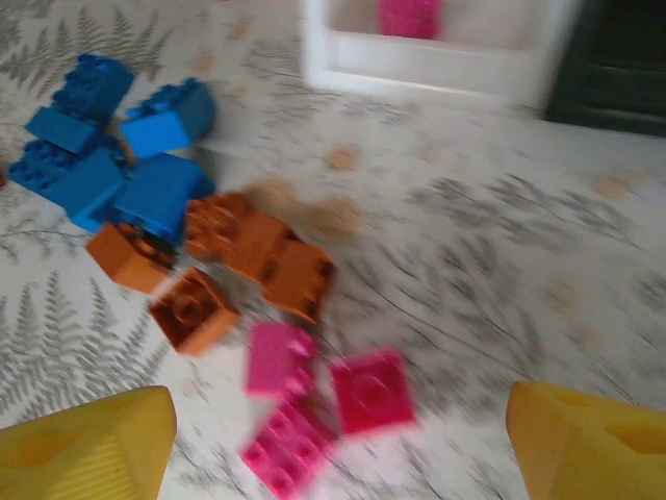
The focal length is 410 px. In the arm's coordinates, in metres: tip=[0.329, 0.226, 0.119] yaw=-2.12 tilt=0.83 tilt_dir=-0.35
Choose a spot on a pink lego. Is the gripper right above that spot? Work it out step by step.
Pink lego: at (368, 380)
Spot straight below the gripper: (381, 406)
Gap right in the image ~ -0.005 m
Gap up in the image ~ 0.010 m
Image right, in the arm's axes = (cos(yaw), sin(yaw)) = (cos(-2.12), sin(-2.12)) = (-0.522, -0.853)
Image up, in the arm's axes = (-sin(yaw), cos(yaw)) = (0.853, -0.522)
Move = gap right * image right + gap up * image up = -0.005 * (-0.522, -0.853) + 0.010 * (0.853, -0.522) = (0.011, -0.001) m
Target = tip + move = (0.329, 0.226) + (0.011, -0.001) = (0.340, 0.225) m
Length of the move = sqrt(0.011**2 + (-0.001)**2) = 0.011 m
Lined up (within 0.02 m)? 0.011 < 0.02, so yes
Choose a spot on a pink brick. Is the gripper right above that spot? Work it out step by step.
Pink brick: at (283, 349)
Spot straight below the gripper: (381, 406)
Gap right in the image ~ -0.040 m
Gap up in the image ~ 0.023 m
Image right, in the arm's axes = (cos(yaw), sin(yaw)) = (cos(-2.12), sin(-2.12)) = (-0.522, -0.853)
Image up, in the arm's axes = (-sin(yaw), cos(yaw)) = (0.853, -0.522)
Move = gap right * image right + gap up * image up = -0.040 * (-0.522, -0.853) + 0.023 * (0.853, -0.522) = (0.040, 0.022) m
Target = tip + move = (0.329, 0.226) + (0.040, 0.022) = (0.369, 0.248) m
Length of the move = sqrt(0.040**2 + 0.022**2) = 0.046 m
Lined up (within 0.02 m)? 0.046 >= 0.02, so no
